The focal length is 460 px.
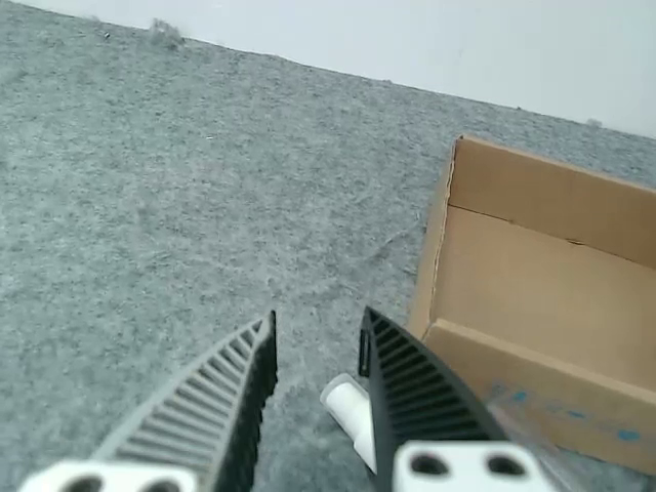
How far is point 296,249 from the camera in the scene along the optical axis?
0.921ft

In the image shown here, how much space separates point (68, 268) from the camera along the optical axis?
0.251m

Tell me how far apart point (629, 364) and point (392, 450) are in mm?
251

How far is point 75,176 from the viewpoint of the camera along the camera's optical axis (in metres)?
0.299

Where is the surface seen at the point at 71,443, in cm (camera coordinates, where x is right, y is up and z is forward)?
(-10.8, -8.1, 19.3)

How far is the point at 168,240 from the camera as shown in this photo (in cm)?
27.2

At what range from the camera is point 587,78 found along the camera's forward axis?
46.2cm

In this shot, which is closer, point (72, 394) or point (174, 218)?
point (72, 394)

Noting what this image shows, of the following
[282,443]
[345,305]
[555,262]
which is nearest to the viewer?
[282,443]

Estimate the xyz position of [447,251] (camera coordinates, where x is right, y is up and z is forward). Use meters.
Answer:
(0.080, -0.001, 0.313)

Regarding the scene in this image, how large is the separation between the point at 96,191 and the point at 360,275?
0.570 ft

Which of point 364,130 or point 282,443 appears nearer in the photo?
point 282,443

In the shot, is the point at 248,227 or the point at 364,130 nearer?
the point at 248,227

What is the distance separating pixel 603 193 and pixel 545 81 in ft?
0.719

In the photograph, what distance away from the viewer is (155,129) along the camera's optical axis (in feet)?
1.135

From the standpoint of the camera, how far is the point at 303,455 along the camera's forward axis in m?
0.197

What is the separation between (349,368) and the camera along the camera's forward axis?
23.3cm

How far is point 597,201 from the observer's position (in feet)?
1.012

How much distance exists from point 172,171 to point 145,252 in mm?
74

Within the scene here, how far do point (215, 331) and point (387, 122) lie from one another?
24.6cm

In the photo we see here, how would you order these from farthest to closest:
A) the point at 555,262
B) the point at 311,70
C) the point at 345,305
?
1. the point at 311,70
2. the point at 555,262
3. the point at 345,305

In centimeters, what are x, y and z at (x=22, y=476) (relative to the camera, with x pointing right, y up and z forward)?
(-12.2, -8.9, 18.1)

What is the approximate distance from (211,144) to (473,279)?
8.24 inches
